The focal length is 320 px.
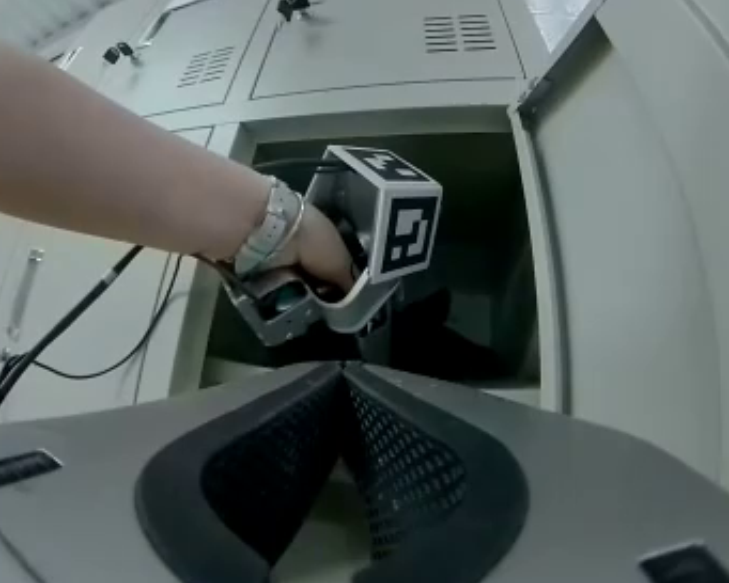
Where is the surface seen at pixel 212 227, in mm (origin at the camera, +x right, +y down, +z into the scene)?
(-84, -32, 165)

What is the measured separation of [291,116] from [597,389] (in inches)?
11.44

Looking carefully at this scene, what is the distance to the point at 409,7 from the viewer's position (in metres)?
0.253

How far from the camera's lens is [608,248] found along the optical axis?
150 mm

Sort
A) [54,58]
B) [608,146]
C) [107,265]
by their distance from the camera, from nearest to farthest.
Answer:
[608,146] < [107,265] < [54,58]

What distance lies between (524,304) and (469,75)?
26.4 cm

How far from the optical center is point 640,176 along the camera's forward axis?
124 millimetres

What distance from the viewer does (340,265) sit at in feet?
0.740

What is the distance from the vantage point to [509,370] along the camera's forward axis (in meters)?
0.433

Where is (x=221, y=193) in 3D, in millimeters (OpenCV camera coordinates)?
(-79, -51, 161)

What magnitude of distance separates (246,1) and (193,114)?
222 mm

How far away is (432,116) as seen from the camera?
232mm

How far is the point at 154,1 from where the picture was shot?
1.221 feet

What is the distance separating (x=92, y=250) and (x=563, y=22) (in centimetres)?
65.2

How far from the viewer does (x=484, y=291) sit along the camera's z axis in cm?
57.6

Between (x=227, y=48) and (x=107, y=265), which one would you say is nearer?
(x=107, y=265)

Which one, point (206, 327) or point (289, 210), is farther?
point (206, 327)

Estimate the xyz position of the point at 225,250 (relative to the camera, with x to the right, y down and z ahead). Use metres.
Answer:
(-0.082, -0.021, 0.181)

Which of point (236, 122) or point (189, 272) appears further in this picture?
point (236, 122)

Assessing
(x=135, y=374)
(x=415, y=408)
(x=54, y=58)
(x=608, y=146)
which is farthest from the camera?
(x=54, y=58)

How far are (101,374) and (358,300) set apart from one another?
0.219 m

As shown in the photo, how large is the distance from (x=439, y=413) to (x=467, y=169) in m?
0.300

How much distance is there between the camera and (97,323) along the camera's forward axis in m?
0.236
